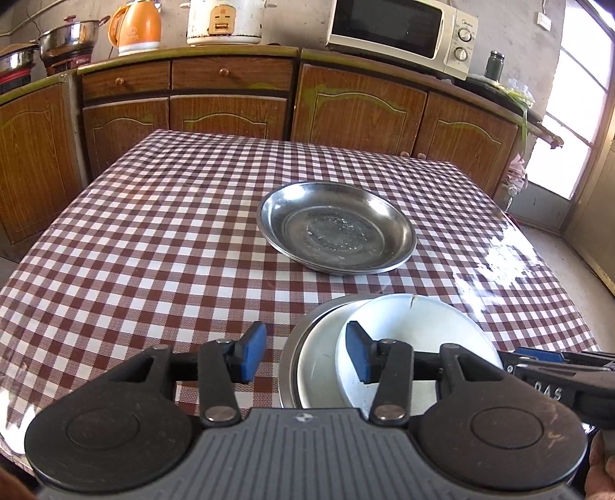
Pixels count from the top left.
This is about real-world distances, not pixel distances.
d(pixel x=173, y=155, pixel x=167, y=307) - 403 mm.
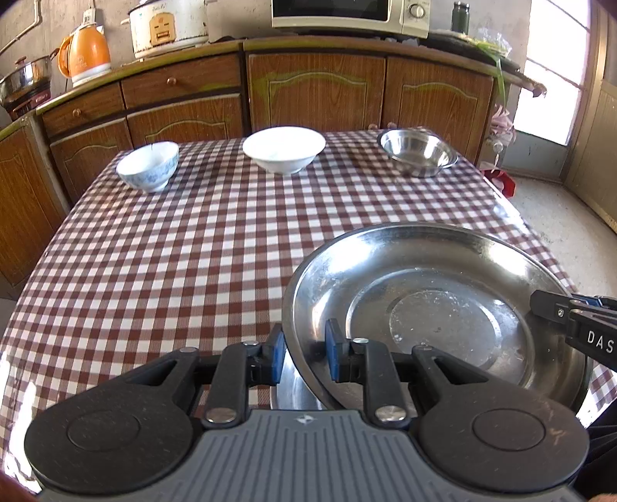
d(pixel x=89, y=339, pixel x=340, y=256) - 314 mm.
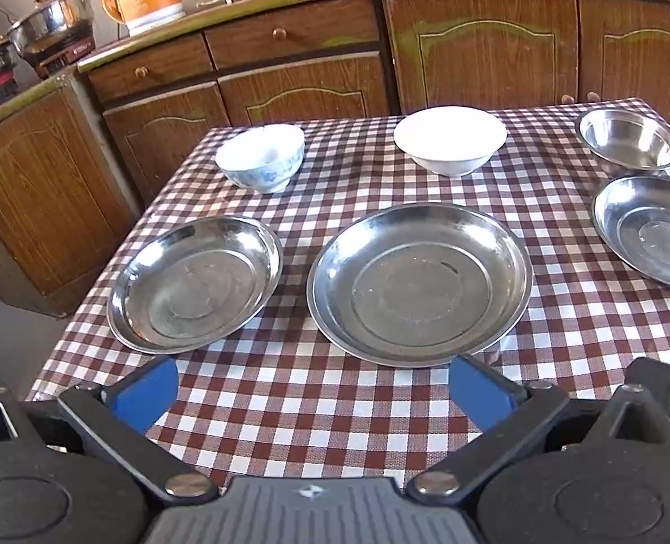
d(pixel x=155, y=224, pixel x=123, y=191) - 644 mm.
